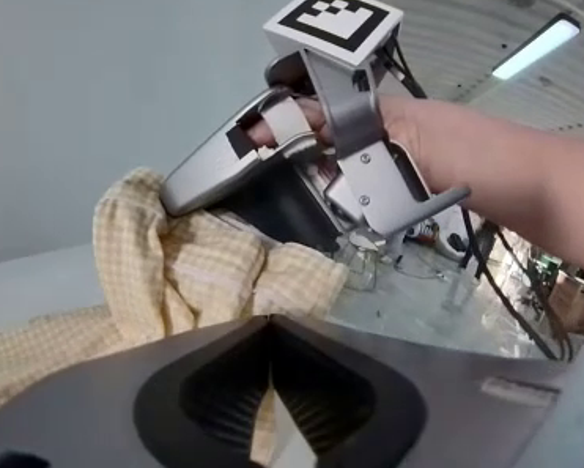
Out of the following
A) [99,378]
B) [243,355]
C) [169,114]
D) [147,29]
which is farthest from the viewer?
[169,114]

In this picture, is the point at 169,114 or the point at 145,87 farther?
the point at 169,114

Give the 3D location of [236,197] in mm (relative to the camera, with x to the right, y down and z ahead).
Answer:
(-36, -24, 152)

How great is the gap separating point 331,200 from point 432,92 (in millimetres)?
4272

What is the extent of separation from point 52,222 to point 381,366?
1.613ft

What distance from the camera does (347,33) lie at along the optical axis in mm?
100

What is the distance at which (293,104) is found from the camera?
119mm

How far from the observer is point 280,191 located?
15.5 cm

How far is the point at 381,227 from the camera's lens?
11.7 centimetres

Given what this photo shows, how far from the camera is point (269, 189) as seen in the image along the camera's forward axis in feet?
0.504

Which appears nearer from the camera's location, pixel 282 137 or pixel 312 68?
pixel 312 68

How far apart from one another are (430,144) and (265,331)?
14.4 centimetres

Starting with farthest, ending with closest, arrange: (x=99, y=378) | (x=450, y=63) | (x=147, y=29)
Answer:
(x=450, y=63), (x=147, y=29), (x=99, y=378)

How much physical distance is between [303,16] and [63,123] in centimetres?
40.9

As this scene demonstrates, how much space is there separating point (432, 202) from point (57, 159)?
1.610 feet

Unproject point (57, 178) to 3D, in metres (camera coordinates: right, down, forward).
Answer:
(-0.389, -0.082, 0.278)

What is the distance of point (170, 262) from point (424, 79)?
4.161 meters

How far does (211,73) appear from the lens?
0.564 meters

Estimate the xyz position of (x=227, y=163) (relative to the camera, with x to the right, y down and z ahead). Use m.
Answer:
(-0.034, -0.038, 0.120)

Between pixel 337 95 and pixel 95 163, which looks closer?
pixel 337 95

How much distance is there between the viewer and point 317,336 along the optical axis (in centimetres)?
9.2

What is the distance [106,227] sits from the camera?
11.2 cm

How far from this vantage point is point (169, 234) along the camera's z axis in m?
0.133
